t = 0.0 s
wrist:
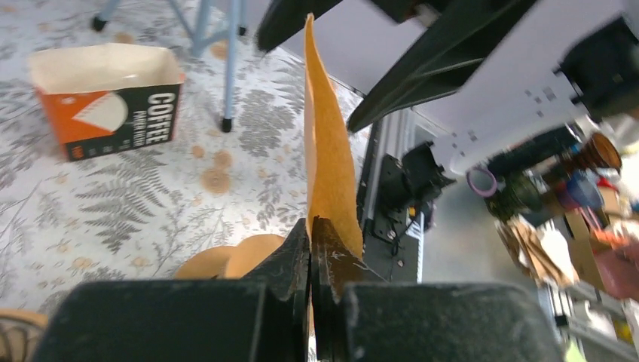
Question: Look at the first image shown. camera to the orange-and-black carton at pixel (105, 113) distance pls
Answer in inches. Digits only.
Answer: 14.6

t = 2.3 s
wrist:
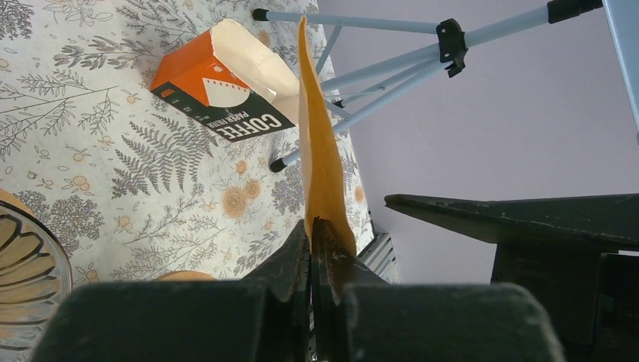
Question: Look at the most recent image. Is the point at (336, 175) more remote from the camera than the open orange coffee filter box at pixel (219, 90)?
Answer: No.

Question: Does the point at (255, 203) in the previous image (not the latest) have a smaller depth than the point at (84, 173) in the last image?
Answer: No.

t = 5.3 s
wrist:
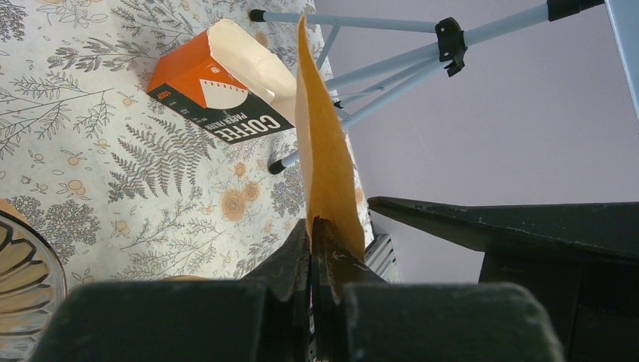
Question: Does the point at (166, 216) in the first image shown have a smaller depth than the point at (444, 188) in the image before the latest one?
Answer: Yes.

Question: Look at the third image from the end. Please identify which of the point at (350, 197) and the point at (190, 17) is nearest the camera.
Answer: point at (350, 197)

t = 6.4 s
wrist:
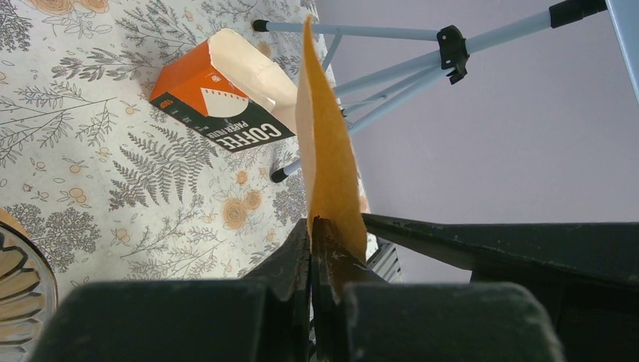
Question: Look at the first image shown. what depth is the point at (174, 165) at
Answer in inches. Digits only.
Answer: 18.7

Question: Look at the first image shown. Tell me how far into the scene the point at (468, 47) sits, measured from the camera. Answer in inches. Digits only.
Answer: 6.4

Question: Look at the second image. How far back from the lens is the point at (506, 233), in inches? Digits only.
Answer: 5.4

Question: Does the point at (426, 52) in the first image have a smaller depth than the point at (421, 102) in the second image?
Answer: Yes.

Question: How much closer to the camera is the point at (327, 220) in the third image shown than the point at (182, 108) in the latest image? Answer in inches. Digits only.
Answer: 10.2

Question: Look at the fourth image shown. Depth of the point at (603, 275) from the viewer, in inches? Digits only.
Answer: 4.0

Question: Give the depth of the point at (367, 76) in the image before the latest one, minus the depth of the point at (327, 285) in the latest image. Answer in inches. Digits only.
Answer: 16.9

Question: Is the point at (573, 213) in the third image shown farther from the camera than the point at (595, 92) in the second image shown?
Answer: No.

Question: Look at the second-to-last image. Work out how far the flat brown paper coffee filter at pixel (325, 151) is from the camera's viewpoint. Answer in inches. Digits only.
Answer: 4.8

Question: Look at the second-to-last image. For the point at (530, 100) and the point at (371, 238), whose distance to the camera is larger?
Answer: point at (371, 238)

